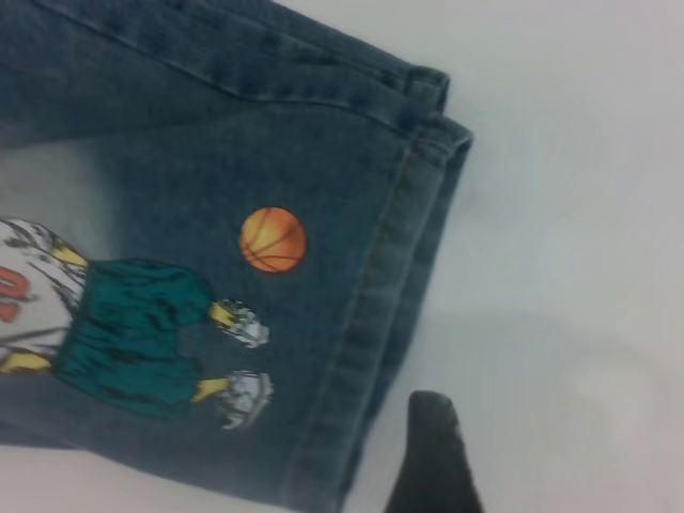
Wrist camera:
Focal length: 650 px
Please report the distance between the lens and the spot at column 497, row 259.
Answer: 0.305 meters
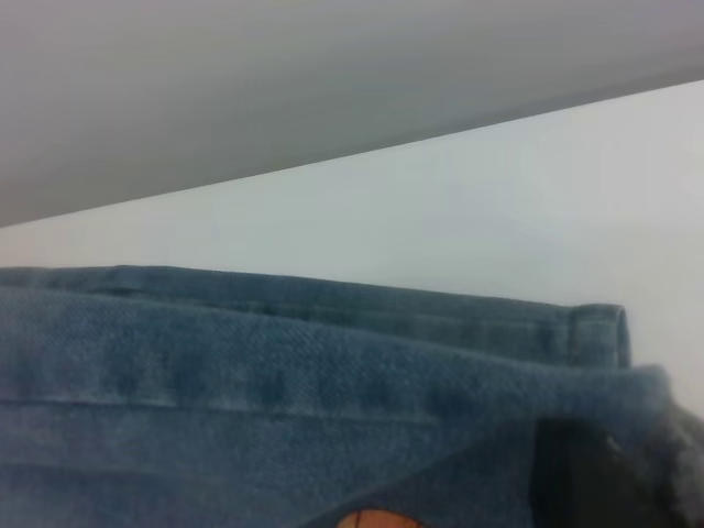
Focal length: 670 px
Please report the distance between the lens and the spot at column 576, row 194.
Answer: 0.309 meters
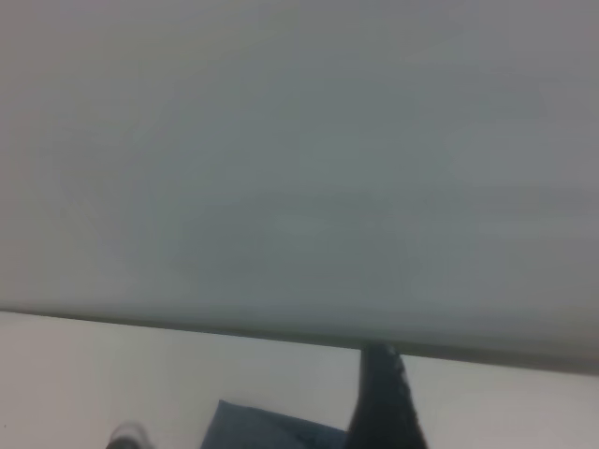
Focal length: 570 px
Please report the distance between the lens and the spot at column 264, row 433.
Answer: 0.722 meters
